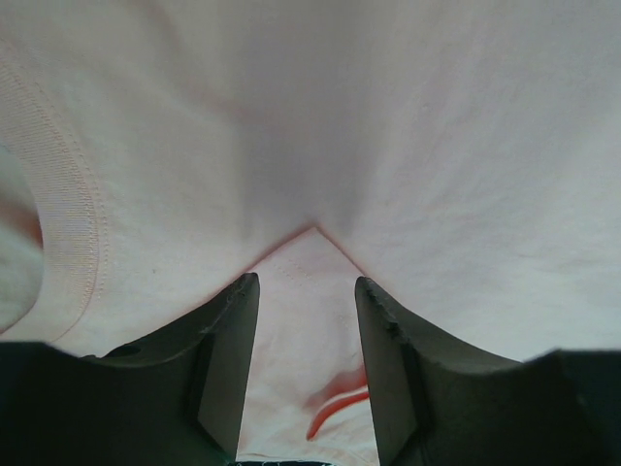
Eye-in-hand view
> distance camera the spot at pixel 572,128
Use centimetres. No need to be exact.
15 cm
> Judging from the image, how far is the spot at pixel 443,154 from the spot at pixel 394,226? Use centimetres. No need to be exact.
4 cm
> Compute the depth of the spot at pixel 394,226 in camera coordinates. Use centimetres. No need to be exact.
17 cm
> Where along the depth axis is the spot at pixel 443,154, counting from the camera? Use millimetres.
150 mm
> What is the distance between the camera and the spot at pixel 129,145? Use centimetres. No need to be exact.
14 cm
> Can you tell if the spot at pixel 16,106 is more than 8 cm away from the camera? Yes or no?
yes
